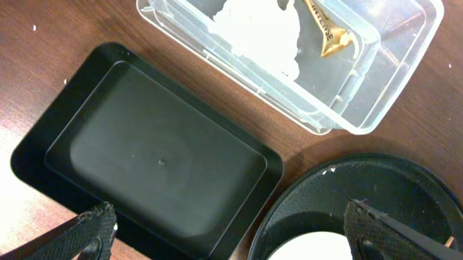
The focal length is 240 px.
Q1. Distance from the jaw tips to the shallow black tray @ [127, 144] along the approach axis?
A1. 19.4 cm

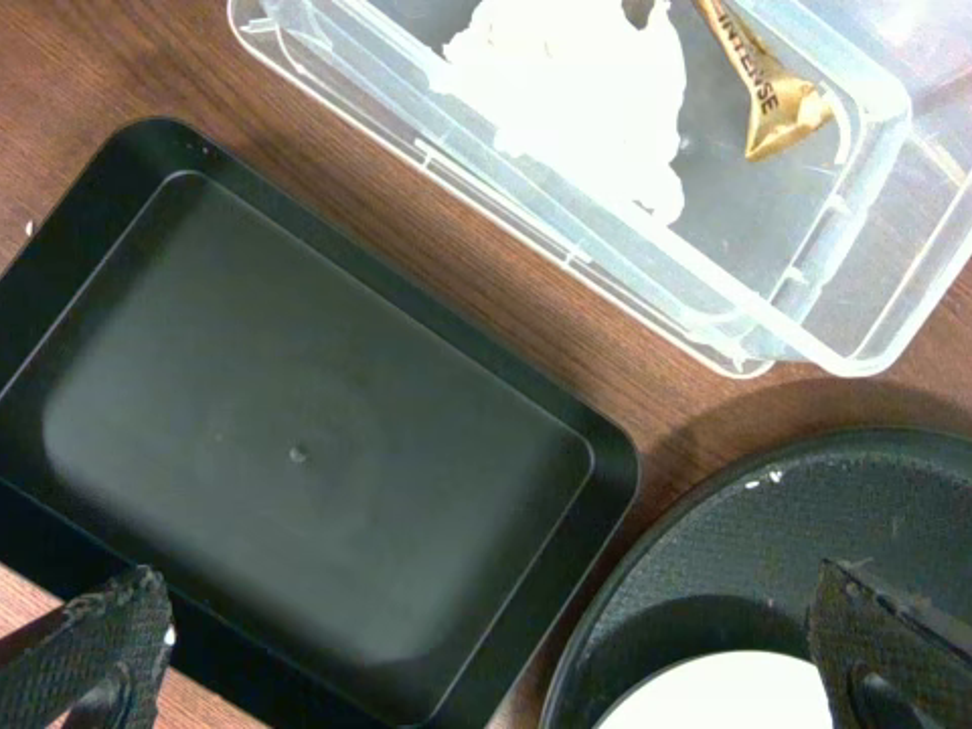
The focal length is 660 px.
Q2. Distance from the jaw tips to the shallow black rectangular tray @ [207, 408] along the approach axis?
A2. 19.5 cm

